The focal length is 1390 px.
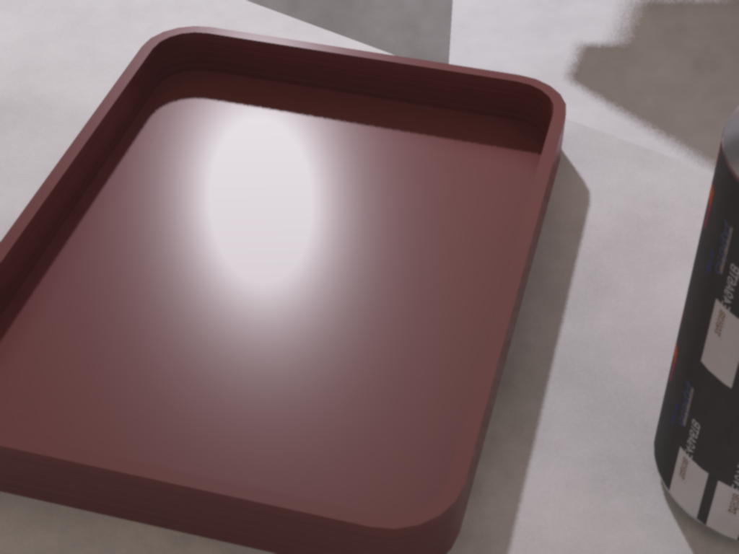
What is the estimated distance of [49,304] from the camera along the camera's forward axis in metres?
0.466

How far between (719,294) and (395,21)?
0.495m

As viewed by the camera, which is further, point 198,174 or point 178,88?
point 178,88

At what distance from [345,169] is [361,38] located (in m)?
0.309

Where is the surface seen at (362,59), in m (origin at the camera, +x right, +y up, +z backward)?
(-0.003, 0.086, -0.550)

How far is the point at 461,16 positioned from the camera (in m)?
0.959

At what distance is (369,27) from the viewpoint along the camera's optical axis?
32.07 inches

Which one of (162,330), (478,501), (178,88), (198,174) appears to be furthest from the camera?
(178,88)

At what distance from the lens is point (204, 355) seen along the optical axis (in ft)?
1.473

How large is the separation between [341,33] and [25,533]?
1.545 feet

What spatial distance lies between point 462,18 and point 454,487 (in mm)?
619

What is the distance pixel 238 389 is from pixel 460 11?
0.578 meters

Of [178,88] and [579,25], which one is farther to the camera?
[579,25]

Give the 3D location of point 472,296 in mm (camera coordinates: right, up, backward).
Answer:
(35, -7, -472)

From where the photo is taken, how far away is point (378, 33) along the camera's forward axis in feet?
2.689

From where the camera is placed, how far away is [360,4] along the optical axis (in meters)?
0.802

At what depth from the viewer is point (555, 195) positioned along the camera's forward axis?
1.705ft

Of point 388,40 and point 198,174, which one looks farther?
point 388,40

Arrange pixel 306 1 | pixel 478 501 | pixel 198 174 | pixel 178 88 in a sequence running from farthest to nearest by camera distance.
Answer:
pixel 306 1, pixel 178 88, pixel 198 174, pixel 478 501

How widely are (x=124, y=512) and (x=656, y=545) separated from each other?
15.3cm

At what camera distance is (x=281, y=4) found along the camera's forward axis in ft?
2.561

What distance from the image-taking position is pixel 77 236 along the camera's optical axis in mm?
493

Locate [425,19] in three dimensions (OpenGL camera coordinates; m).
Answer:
(0.033, 0.153, -0.827)
